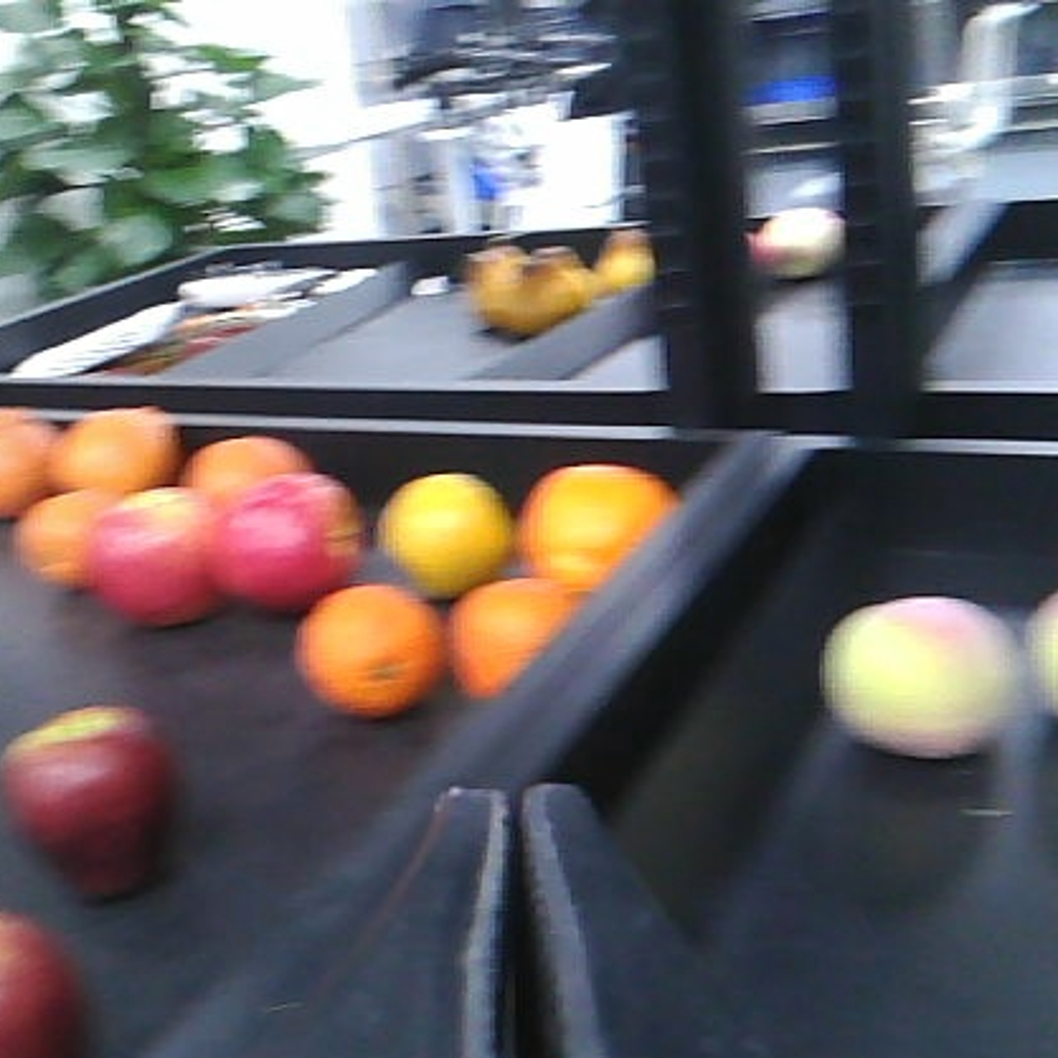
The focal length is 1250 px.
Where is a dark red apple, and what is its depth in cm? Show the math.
Pixel: (90, 780)
Edges: (57, 718), (141, 885)
Size in the image = sqrt((141 - 57)**2 + (885 - 718)**2) = 187 px
Physical size ~ 8.7 cm
Depth = focal length * physical size / size in the image = 1250 * 8.7 / 187 = 58.2 cm
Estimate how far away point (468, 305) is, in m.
1.73
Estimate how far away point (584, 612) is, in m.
0.65
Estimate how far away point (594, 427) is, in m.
0.94
